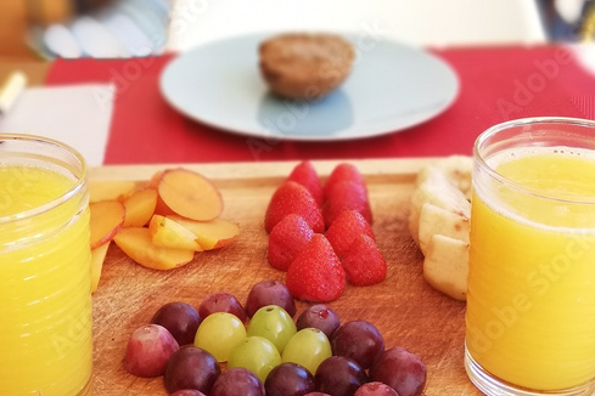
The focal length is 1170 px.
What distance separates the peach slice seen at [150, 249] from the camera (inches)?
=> 25 inches
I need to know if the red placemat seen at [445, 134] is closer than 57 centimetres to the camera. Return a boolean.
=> False
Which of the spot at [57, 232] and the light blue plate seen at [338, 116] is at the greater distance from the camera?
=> The light blue plate seen at [338, 116]
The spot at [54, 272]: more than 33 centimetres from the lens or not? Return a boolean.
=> True
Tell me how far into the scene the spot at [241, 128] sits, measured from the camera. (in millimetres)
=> 751 millimetres
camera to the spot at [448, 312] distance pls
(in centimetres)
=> 61 centimetres
